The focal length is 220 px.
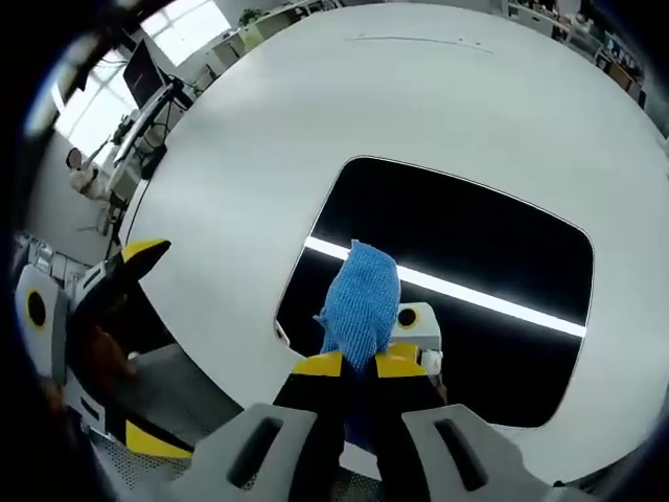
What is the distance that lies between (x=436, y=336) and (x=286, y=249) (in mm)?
128

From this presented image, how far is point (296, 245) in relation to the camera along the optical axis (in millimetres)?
173

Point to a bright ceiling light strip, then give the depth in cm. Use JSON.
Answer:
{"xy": [470, 298], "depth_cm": 12.3}

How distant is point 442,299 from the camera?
0.128 metres

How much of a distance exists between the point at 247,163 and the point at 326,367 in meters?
0.235

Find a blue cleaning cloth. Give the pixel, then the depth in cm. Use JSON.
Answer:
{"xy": [360, 301], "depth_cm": 10.8}

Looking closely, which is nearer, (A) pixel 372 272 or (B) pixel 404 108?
(A) pixel 372 272

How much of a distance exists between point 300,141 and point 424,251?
171 mm

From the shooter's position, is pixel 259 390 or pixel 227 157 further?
pixel 227 157

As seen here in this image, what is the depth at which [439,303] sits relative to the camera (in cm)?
12.8

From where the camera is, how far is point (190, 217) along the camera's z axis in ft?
0.751

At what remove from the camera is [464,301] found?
12.4 centimetres

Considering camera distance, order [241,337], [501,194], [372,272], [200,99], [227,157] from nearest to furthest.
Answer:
[372,272]
[501,194]
[241,337]
[227,157]
[200,99]

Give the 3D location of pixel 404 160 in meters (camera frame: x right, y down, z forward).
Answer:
(0.048, -0.079, 0.170)

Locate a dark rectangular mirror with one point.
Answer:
[460,241]

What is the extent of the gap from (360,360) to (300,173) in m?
0.169

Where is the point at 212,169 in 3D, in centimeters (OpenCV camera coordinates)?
(-18.4, -11.5, 24.5)

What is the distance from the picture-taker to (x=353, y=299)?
10.9 centimetres

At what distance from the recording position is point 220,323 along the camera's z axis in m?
0.172

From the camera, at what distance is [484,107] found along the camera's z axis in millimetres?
169
